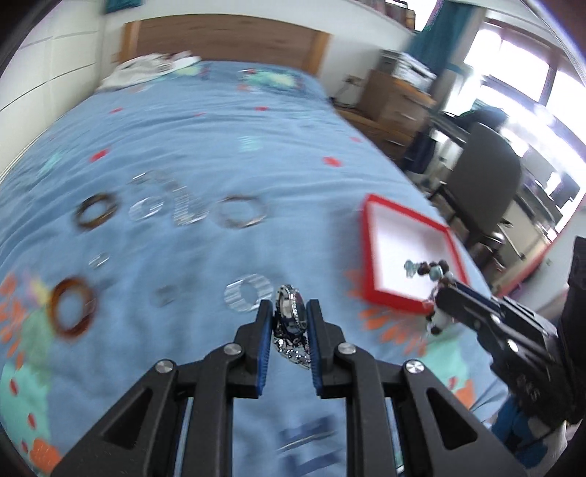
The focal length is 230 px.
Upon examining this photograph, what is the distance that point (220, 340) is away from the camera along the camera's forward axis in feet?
0.658

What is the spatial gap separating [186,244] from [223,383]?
22.9 cm

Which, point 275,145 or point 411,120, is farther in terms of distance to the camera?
point 411,120

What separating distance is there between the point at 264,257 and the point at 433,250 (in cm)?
33.5

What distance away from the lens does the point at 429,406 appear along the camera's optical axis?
0.044m

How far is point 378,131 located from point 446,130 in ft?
1.887

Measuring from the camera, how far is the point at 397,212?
1.283ft

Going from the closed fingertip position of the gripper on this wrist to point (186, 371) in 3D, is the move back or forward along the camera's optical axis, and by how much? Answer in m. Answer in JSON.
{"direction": "back", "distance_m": 0.061}

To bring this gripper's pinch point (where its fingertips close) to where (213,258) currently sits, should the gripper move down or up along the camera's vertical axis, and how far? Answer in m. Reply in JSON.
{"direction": "up", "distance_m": 0.021}

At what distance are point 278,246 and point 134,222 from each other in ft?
0.668

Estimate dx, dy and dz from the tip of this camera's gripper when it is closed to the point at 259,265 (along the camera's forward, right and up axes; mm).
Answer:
(134, -36, 13)

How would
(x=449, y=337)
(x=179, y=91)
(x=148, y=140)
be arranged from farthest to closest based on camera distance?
1. (x=179, y=91)
2. (x=148, y=140)
3. (x=449, y=337)

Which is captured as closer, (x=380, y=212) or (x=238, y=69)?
(x=380, y=212)

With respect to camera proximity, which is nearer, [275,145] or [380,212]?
[380,212]

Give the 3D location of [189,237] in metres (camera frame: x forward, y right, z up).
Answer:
(0.265, -0.127, 0.012)

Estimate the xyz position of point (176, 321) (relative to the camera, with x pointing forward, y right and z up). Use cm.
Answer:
(20.0, -11.6, -7.6)

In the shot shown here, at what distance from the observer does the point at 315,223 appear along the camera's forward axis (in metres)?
0.342

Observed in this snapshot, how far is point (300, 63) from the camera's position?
50.02 inches

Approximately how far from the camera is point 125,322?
180 millimetres

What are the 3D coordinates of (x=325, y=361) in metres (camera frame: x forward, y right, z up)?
(0.072, 0.013, -0.040)

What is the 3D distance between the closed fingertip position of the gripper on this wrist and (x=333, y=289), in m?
0.151

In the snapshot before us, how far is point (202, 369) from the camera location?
67 millimetres

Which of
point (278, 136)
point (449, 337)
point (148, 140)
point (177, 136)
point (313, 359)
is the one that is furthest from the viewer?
point (278, 136)

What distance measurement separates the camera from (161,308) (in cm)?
20.4

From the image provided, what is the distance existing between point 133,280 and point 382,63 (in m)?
2.118

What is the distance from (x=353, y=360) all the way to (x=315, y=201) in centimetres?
33.1

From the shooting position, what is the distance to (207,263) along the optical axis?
250 mm
